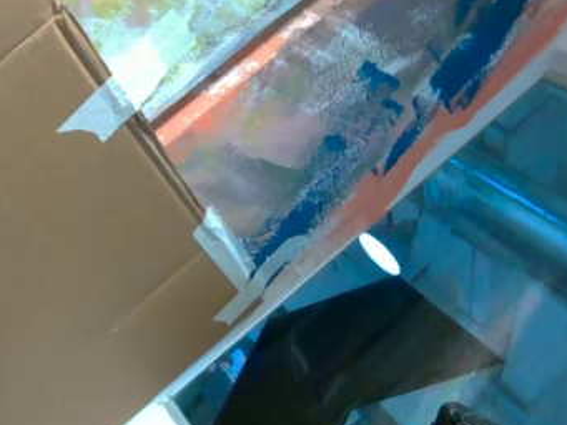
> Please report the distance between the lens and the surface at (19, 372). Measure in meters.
Approximately 0.626m.
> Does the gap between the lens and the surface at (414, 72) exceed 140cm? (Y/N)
N.
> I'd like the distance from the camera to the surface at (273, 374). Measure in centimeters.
Approximately 90.1cm.
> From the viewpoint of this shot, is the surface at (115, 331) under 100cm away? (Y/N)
Y.
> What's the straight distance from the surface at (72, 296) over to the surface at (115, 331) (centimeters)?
Approximately 11.0cm.
